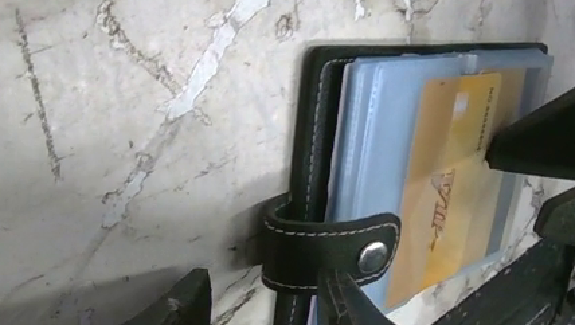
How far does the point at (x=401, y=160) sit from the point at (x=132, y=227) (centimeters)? The point at (x=132, y=227) and the point at (x=401, y=160) are 9 cm apart.
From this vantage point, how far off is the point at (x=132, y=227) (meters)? In camera coordinates, the point at (x=132, y=227) has a depth of 0.13 m.
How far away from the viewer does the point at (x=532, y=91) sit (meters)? The estimated depth of the point at (x=532, y=91) from the camera is 0.25 m.
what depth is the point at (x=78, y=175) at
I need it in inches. The point at (x=78, y=175) sits 5 in from the camera.
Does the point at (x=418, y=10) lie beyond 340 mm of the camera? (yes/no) No
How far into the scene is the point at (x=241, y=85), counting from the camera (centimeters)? The estimated depth of the point at (x=241, y=85) from the camera is 14 cm.
